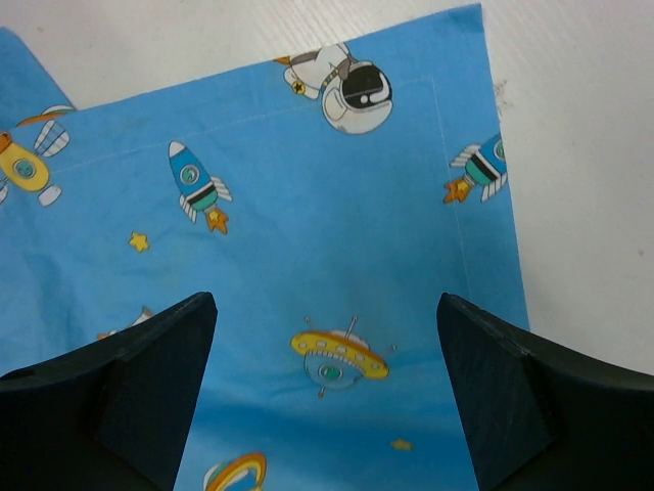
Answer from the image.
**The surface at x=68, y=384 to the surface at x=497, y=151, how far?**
That's roughly 198mm.

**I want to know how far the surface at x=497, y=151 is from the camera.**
Roughly 200mm.

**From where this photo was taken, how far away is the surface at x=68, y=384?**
I'd estimate 67mm.

